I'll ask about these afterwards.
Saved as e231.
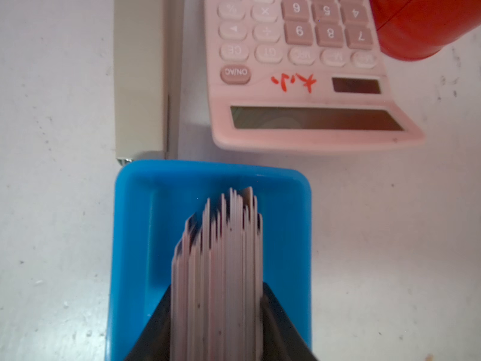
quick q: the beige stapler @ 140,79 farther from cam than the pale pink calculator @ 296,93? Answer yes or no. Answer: no
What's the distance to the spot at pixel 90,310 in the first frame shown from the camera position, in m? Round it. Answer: around 0.11 m
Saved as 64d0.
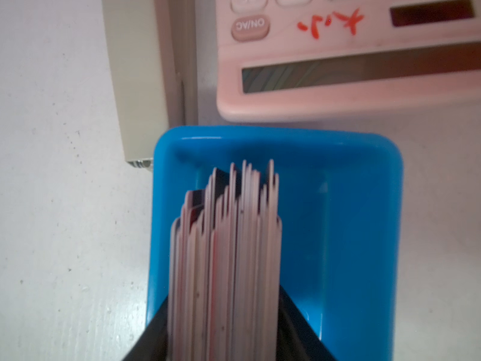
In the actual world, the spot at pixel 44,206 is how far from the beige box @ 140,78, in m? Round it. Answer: around 0.11 m
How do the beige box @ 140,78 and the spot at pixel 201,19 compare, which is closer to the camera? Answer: the beige box @ 140,78
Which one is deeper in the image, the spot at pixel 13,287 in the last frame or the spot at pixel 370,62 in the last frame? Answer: the spot at pixel 13,287 in the last frame
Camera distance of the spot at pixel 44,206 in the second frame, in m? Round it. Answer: around 0.12 m
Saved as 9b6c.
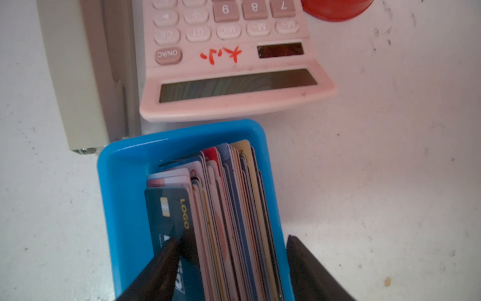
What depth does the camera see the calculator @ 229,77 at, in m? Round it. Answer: around 0.11 m
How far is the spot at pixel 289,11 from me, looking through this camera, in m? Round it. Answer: around 0.12 m
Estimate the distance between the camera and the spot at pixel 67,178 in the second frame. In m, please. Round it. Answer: around 0.12 m
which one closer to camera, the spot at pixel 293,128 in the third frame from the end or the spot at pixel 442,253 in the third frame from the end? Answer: the spot at pixel 293,128 in the third frame from the end
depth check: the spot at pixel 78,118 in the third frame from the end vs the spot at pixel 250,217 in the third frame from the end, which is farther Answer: the spot at pixel 78,118 in the third frame from the end
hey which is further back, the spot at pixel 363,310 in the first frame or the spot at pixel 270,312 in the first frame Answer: the spot at pixel 363,310 in the first frame
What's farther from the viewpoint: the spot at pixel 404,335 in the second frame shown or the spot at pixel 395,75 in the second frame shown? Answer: the spot at pixel 404,335 in the second frame shown
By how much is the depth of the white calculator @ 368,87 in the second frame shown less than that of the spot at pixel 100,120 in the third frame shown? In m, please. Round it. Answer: 0.02 m
